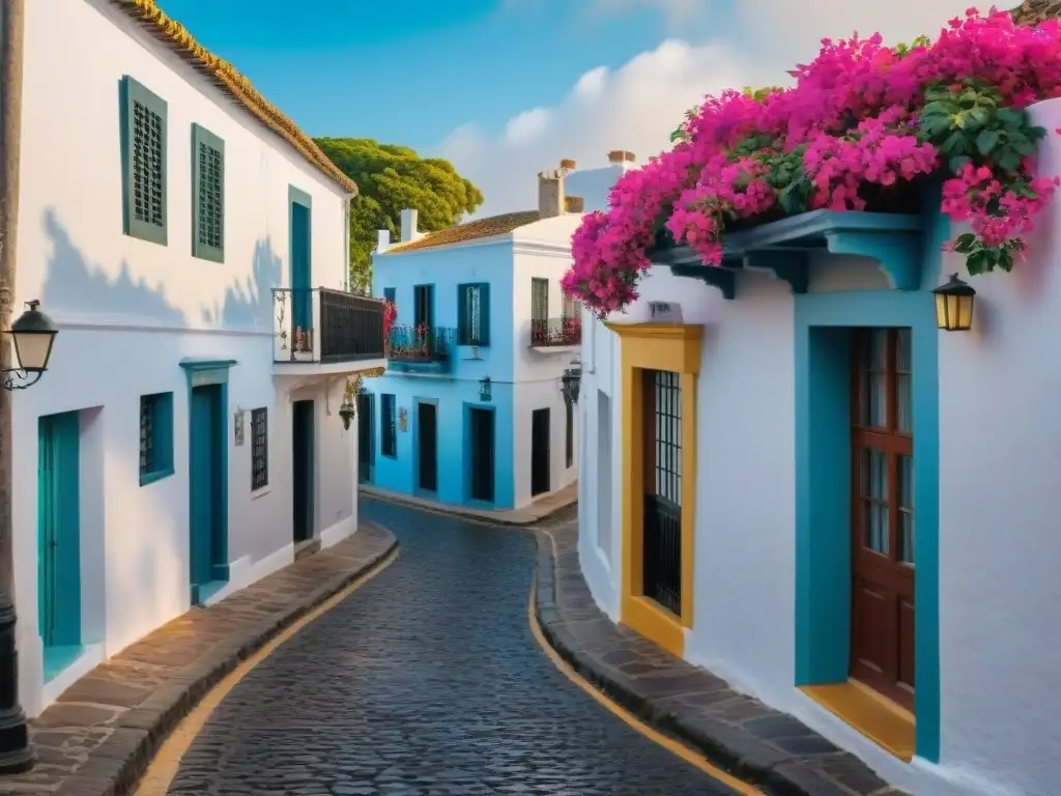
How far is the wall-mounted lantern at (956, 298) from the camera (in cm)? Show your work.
Endpoints: (954, 273), (953, 331)
Real size ≈ 26.9 cm
Size in pixels = √((954 − 953)² + (331 − 273)²) = 58 px
Focal length ≈ 1250 px
Distance from the camera = focal length × real size / size in pixels = 1250 × 26.9 / 58 = 579.7 cm
